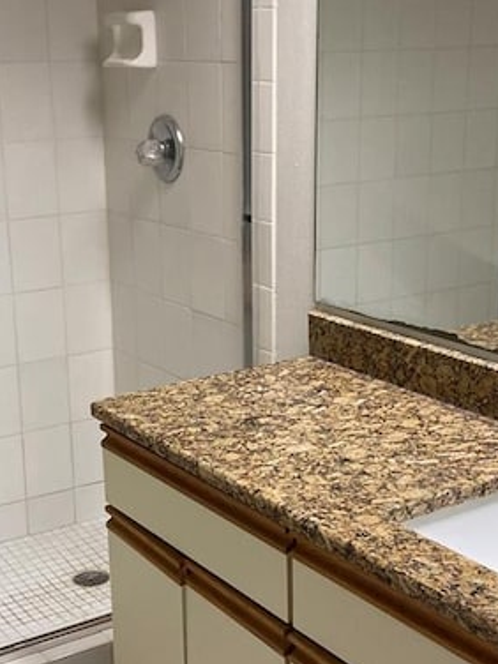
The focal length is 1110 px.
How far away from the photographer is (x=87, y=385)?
317 cm

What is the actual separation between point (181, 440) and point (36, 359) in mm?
1352

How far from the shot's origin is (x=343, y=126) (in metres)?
2.25

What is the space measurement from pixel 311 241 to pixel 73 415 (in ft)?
3.65

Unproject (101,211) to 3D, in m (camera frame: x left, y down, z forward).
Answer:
(0.41, -0.34, 3.09)

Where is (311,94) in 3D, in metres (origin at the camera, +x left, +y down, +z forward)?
(-0.12, -0.48, 2.27)

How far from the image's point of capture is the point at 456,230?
2.06 m

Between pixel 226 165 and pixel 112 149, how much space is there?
23.8 inches

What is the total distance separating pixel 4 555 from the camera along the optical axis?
297 cm

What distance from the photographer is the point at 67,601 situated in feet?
8.74

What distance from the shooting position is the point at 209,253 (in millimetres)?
2629

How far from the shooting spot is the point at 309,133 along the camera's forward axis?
2294 mm

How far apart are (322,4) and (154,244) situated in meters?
0.89

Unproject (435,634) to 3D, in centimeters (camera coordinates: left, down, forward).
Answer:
(-23, 37, 134)

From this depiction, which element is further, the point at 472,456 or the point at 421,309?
the point at 421,309

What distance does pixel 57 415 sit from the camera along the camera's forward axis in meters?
3.13

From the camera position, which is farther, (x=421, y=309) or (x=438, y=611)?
(x=421, y=309)

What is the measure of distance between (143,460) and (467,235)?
71 centimetres

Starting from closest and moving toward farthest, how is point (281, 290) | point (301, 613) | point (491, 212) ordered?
point (301, 613) → point (491, 212) → point (281, 290)

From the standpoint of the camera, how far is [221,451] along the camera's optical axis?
1756 mm

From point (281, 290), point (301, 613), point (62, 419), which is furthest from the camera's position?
point (62, 419)

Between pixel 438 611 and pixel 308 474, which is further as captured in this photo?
pixel 308 474

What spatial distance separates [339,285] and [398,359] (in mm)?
267
